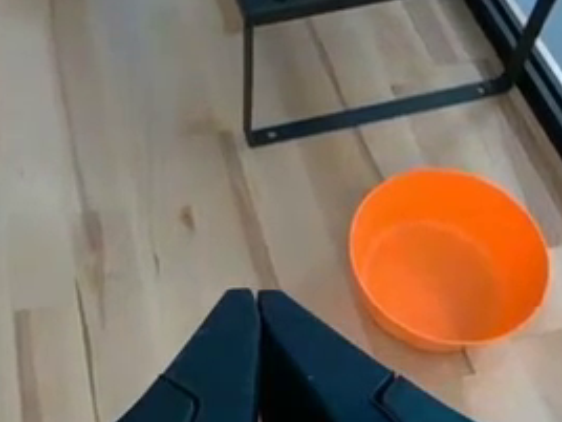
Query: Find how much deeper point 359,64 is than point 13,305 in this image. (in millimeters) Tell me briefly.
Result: Point 359,64 is farther from the camera than point 13,305 by 128 millimetres.
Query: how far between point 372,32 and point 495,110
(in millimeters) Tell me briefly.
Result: The direct distance between point 372,32 and point 495,110 works out to 120 millimetres.
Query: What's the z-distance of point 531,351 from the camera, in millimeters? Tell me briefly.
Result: Point 531,351 lies at roughly 446 millimetres from the camera.
